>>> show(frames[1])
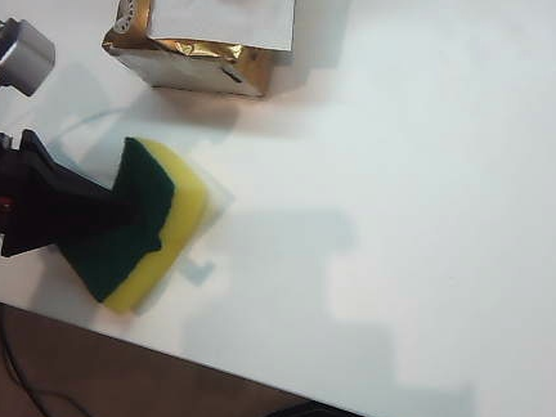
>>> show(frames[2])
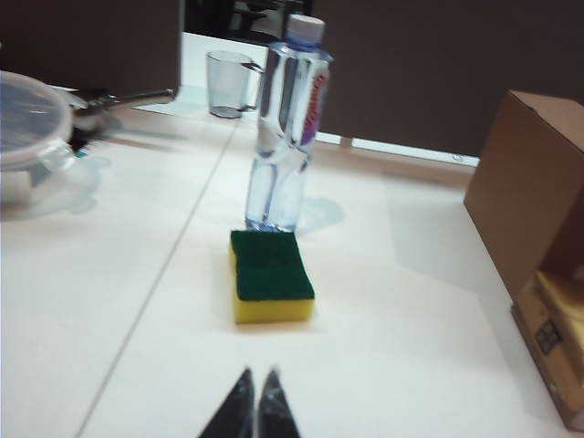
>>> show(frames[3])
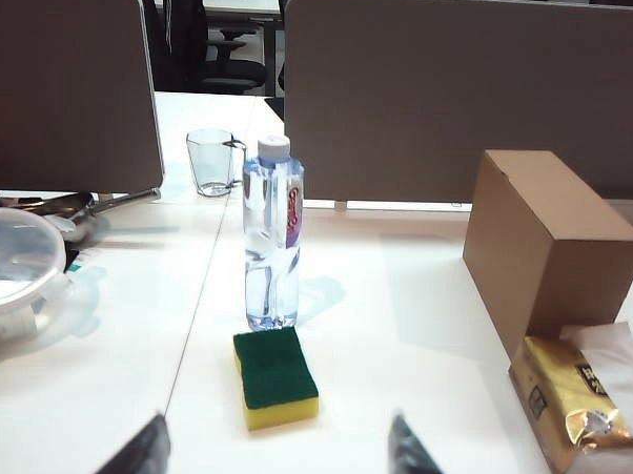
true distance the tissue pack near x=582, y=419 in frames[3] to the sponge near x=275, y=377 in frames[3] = 277 mm
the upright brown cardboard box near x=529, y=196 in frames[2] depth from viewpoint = 453 mm
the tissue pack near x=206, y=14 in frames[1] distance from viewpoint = 358 mm
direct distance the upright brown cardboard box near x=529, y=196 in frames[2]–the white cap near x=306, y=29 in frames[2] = 296 mm
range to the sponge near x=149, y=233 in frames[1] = 382 mm
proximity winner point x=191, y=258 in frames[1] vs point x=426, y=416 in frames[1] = point x=426, y=416 in frames[1]
